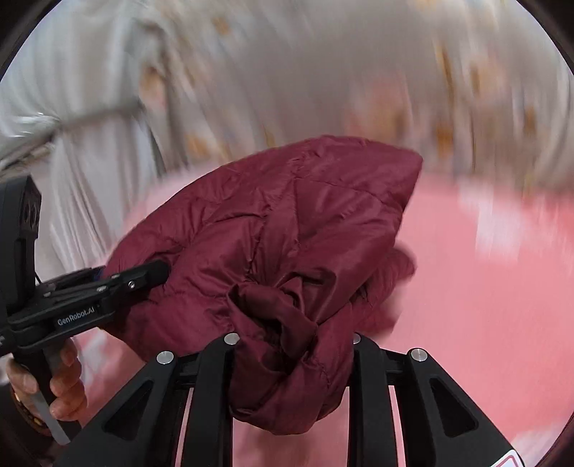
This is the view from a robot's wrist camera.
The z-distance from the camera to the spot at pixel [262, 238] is 6 in.
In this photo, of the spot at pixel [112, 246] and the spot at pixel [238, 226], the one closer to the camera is the spot at pixel [238, 226].
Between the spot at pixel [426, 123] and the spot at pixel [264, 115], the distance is 17 in.
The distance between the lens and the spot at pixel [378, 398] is 2 in.
